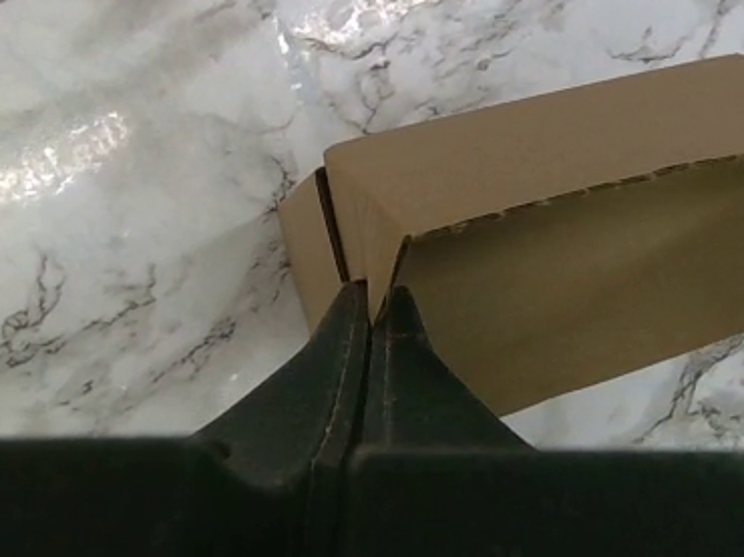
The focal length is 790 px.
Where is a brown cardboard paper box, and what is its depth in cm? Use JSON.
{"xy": [582, 236], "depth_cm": 17.4}
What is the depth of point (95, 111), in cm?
24.5
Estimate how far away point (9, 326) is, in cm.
24.0
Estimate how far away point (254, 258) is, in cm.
25.9
